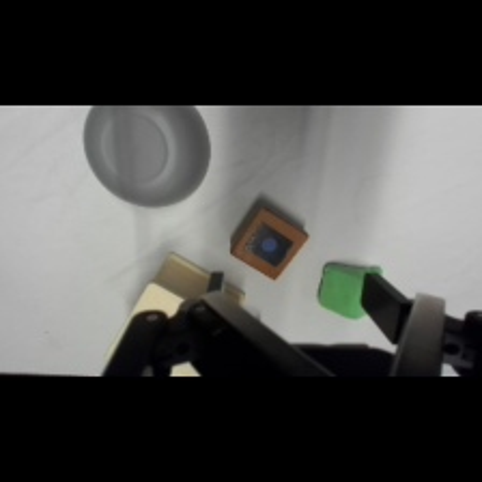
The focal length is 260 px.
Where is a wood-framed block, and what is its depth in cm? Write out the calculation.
Position in the image: (267, 244)
Edges: (244, 228), (291, 257)
Size in pixels = √((291 − 244)² + (257 − 228)²) = 55 px
Actual size ≈ 8.8 cm
Distance from the camera = focal length × actual size / size in pixels = 260 × 8.8 / 55 = 41.6 cm
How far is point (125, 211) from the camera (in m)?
0.42
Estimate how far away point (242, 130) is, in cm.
38.1
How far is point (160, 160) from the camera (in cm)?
33.9
